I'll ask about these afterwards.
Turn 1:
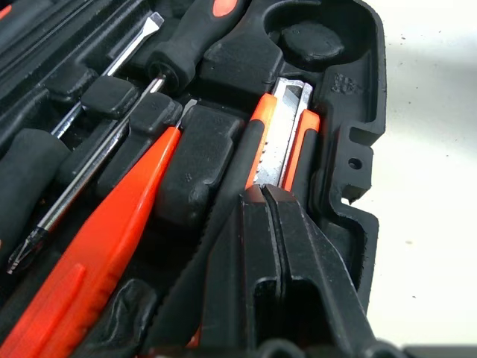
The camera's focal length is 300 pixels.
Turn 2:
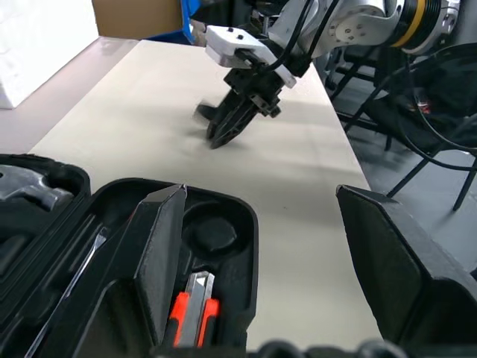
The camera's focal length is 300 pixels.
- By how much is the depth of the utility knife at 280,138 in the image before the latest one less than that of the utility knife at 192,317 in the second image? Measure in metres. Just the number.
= 0.067
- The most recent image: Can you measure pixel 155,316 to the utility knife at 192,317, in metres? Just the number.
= 0.126
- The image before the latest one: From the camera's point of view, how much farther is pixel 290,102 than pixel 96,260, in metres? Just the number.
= 0.043
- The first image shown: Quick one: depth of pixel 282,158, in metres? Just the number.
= 0.110
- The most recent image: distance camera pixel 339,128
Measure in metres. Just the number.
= 0.417
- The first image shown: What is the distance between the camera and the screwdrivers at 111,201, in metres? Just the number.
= 0.087
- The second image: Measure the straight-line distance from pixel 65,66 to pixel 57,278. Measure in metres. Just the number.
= 0.432
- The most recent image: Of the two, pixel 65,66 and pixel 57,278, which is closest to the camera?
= pixel 57,278
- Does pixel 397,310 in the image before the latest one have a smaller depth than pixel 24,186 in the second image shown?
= yes
